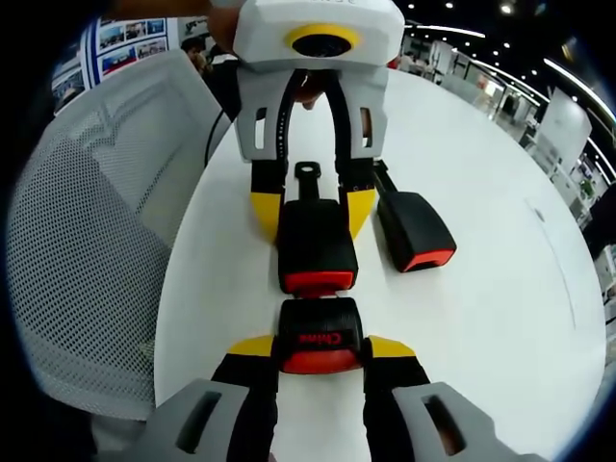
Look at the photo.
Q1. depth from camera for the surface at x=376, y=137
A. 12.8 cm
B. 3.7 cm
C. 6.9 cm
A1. A

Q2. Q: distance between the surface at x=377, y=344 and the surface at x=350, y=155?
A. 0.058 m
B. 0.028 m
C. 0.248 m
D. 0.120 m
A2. D

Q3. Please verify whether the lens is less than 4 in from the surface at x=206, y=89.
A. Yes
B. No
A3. B

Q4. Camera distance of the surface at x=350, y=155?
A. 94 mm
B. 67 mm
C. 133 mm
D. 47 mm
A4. C

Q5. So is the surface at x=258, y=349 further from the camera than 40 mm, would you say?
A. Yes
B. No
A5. A

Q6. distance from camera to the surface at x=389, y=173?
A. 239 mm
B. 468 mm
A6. A

